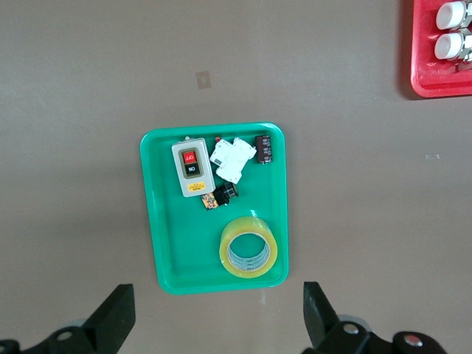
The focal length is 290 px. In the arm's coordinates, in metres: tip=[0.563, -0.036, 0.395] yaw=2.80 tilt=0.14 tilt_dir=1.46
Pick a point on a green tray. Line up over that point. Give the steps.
Green tray: at (158, 243)
Spot straight below the gripper: (225, 169)
Error right in the picture ≈ -0.135 m
Error up in the picture ≈ -0.145 m
Picture right, in the arm's axes = (cos(yaw), sin(yaw)) = (cos(2.80), sin(2.80)) = (-0.942, 0.335)
Picture up, in the arm's axes = (-sin(yaw), cos(yaw)) = (-0.335, -0.942)
Move = error right * picture right + error up * picture up = -0.135 * (-0.942, 0.335) + (-0.145) * (-0.335, -0.942) = (0.176, 0.091) m
Goal = tip + move = (0.563, -0.036) + (0.176, 0.091) = (0.739, 0.055) m
Distance to move = sqrt(0.176^2 + 0.091^2) = 0.198 m
Lined up to begin with (within 0.02 m)? 0.198 >= 0.02, so no
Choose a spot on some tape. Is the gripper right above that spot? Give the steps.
Tape: at (249, 248)
Spot straight below the gripper: (225, 169)
Error right in the picture ≈ 0.044 m
Error up in the picture ≈ -0.175 m
Picture right, in the arm's axes = (cos(yaw), sin(yaw)) = (cos(2.80), sin(2.80)) = (-0.942, 0.335)
Picture up, in the arm's axes = (-sin(yaw), cos(yaw)) = (-0.335, -0.942)
Move = error right * picture right + error up * picture up = 0.044 * (-0.942, 0.335) + (-0.175) * (-0.335, -0.942) = (0.017, 0.180) m
Goal = tip + move = (0.563, -0.036) + (0.017, 0.180) = (0.580, 0.144) m
Distance to move = sqrt(0.017^2 + 0.180^2) = 0.181 m
Lined up (within 0.02 m)? 0.181 >= 0.02, so no
